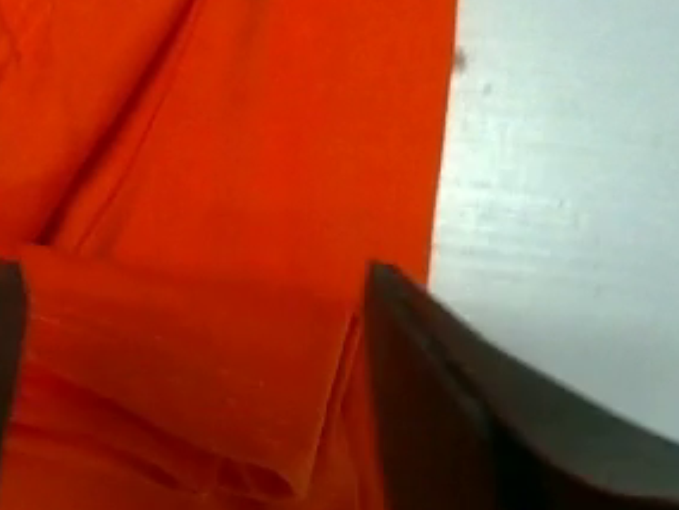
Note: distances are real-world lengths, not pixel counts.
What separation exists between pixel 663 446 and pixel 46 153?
0.520 feet

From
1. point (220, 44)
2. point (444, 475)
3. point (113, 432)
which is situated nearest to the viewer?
point (444, 475)

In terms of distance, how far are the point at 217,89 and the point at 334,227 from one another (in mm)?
44

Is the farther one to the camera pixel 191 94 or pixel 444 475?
pixel 191 94

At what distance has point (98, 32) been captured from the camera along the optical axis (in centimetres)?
21.4

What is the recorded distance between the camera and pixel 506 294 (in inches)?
9.08

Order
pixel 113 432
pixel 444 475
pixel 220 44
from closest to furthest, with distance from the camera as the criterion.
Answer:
pixel 444 475 → pixel 113 432 → pixel 220 44

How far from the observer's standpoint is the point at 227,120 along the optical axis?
22.3 cm

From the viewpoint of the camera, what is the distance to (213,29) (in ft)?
0.728

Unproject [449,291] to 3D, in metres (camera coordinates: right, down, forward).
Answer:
(0.026, 0.009, 0.231)

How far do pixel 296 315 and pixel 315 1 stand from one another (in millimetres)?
76

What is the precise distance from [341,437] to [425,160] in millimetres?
68

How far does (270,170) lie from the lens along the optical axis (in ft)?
0.735

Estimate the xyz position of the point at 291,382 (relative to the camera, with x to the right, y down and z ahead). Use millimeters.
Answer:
(-11, 28, 208)

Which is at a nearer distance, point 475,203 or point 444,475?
point 444,475

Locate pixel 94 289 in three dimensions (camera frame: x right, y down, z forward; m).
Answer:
(-0.055, 0.008, 0.204)

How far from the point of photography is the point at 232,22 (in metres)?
0.222

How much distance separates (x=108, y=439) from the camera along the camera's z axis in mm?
201

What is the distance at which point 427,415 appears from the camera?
0.342 feet

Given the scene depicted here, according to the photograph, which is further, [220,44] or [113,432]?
[220,44]

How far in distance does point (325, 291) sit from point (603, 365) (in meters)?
0.068

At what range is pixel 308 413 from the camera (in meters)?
0.205
